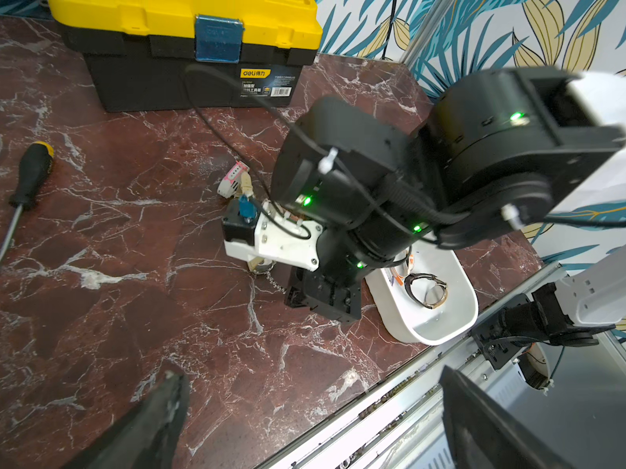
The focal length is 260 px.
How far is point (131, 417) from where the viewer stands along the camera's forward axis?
2.79 inches

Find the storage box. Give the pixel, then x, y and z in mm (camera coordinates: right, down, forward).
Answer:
(448, 331), at (209, 139, 403)

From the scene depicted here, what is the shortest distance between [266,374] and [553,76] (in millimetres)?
367

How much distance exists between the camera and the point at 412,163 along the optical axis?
16.7 cm

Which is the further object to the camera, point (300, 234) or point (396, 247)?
point (300, 234)

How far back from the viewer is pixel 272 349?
13.67 inches

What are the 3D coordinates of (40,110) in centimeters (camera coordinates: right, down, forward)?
(-38.8, -16.6, 37.5)

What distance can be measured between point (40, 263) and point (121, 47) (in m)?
0.26

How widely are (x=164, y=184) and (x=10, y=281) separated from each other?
7.55 inches

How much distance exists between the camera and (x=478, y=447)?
0.251 ft

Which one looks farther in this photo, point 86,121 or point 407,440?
point 86,121

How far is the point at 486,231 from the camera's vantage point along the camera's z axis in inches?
6.13

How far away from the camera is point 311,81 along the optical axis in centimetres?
64.2

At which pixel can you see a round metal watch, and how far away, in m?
(260, 266), 0.385 m

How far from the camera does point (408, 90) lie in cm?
80.5

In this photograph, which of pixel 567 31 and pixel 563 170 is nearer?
pixel 563 170

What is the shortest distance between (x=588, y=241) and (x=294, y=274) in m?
0.77

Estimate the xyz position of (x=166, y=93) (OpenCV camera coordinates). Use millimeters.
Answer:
(-234, -212, 421)

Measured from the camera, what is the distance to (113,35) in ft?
1.04
